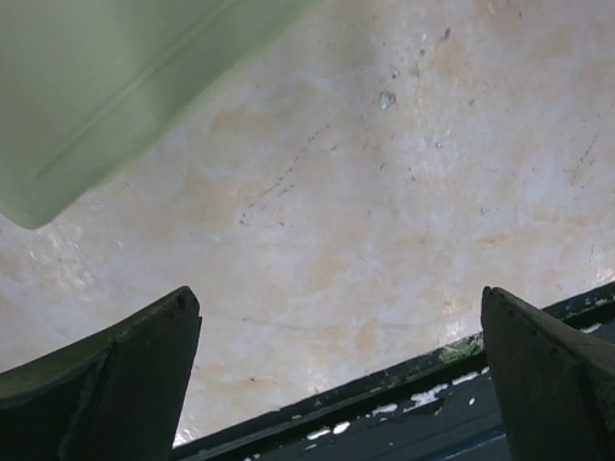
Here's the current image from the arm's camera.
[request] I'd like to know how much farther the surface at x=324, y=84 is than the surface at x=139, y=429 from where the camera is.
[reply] about 12.9 centimetres
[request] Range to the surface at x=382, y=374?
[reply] about 31.1 centimetres
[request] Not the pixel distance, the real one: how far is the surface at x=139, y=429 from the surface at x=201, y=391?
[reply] about 19.0 centimetres
